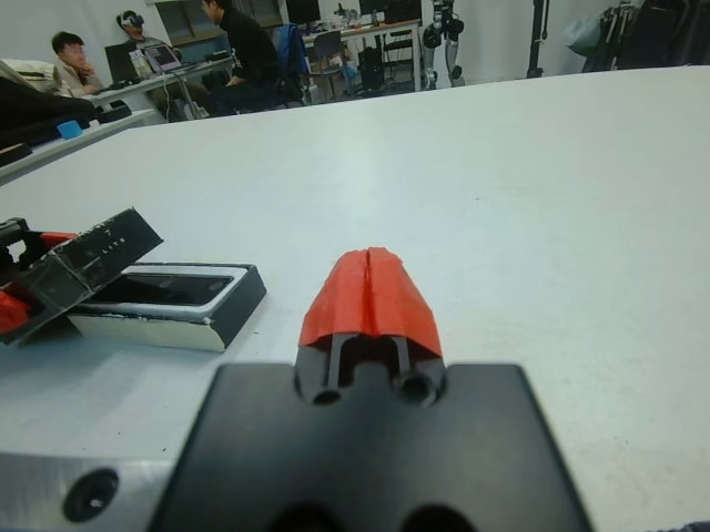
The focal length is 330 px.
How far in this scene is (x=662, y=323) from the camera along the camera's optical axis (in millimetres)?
144

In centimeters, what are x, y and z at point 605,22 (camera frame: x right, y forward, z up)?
(148.9, 199.5, 164.6)

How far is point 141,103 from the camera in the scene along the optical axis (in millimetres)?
2446

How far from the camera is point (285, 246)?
0.250 meters

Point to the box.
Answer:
[168, 330]

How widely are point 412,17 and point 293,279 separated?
10.255 ft

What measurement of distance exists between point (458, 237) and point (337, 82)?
3598 mm

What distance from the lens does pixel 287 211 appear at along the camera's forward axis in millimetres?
297

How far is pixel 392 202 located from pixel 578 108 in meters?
0.291

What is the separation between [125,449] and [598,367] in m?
0.199

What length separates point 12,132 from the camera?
0.799 metres

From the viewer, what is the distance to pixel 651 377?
126mm

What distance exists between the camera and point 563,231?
0.681ft

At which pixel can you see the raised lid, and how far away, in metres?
[94, 255], 0.176 metres

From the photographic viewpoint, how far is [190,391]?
158mm

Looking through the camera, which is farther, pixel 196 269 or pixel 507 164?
pixel 507 164

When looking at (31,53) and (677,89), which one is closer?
(677,89)

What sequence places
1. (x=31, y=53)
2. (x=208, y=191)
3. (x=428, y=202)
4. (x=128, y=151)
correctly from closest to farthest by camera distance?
(x=428, y=202) < (x=208, y=191) < (x=128, y=151) < (x=31, y=53)

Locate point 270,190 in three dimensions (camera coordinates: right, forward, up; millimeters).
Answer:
(-98, 341, 100)
